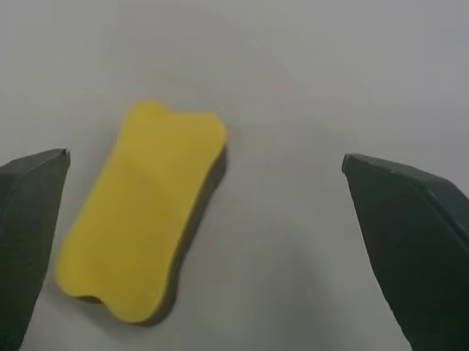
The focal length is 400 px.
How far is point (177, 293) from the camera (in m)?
0.112
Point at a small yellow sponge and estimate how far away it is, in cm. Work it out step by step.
Location: (141, 231)
Edges: (105, 305), (181, 112)
Size in pixels = √((181 − 105)² + (305 − 112)²) = 207 px
Physical size ≈ 6.3 cm
Depth = focal length × physical size ÷ size in pixels = 400 × 6.3 ÷ 207 = 12.2 cm
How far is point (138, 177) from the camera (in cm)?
12.4
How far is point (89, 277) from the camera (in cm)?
11.1
